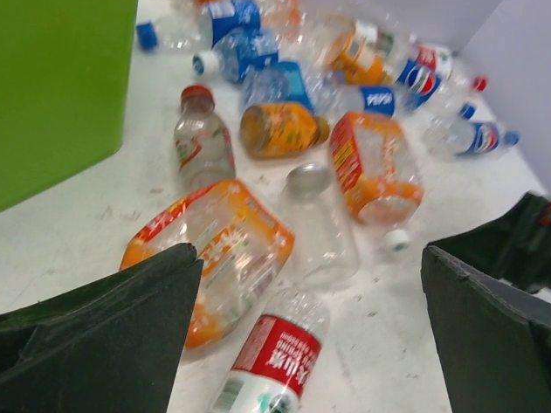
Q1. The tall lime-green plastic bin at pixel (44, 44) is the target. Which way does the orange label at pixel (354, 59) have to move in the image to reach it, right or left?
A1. left

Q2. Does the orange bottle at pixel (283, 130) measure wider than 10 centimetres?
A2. no

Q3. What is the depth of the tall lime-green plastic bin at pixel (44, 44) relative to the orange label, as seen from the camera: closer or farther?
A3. closer

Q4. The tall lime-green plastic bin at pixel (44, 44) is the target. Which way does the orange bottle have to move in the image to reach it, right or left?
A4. left

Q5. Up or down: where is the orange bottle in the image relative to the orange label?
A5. down

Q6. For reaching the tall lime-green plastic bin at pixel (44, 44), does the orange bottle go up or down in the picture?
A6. up

